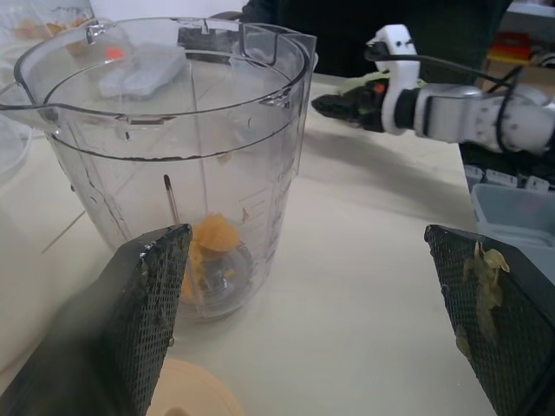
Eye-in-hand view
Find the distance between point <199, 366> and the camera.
230 millimetres from the camera.

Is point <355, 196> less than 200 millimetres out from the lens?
no

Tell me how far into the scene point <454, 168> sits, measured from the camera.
Estimated at 429 millimetres.

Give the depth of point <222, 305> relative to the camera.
Looks like 227 millimetres.

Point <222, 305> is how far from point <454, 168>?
About 351 millimetres apart.

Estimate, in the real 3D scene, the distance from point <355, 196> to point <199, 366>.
Just about 235 millimetres.

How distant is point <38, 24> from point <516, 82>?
That's roughly 590 millimetres.

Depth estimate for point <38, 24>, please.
Point <38, 24> sits about 468 millimetres away.

